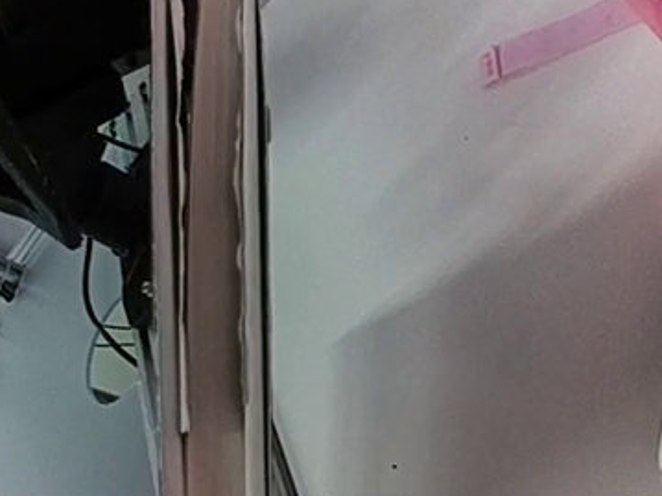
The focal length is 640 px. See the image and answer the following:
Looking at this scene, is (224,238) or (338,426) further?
(338,426)

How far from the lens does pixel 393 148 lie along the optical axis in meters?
0.393

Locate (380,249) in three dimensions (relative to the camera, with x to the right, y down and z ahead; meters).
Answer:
(0.029, 0.001, 0.366)

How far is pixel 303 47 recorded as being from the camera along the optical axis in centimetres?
52.0

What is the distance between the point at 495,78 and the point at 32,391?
509 mm

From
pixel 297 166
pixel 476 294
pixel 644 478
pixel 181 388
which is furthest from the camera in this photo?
pixel 297 166

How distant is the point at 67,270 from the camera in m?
0.629

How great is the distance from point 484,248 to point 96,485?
0.336m

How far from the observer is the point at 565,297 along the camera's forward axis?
27.6cm

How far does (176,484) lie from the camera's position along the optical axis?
2.94 inches

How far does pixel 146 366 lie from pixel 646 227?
353 millimetres

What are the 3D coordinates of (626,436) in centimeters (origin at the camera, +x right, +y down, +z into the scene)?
(12.1, 7.4, 23.1)

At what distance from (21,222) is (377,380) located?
1.826 feet

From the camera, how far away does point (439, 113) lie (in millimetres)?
380

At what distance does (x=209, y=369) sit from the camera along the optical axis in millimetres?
81

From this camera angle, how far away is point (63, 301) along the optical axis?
60.7 centimetres

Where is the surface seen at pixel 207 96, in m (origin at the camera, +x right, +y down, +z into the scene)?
(-0.020, -0.025, 0.102)

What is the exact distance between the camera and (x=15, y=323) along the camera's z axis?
67.0 centimetres

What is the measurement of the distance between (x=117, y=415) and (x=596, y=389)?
0.356 m

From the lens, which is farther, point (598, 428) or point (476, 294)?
point (476, 294)

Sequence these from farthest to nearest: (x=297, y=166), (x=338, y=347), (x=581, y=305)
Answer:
(x=297, y=166) > (x=338, y=347) > (x=581, y=305)

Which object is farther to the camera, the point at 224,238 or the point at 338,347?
the point at 338,347
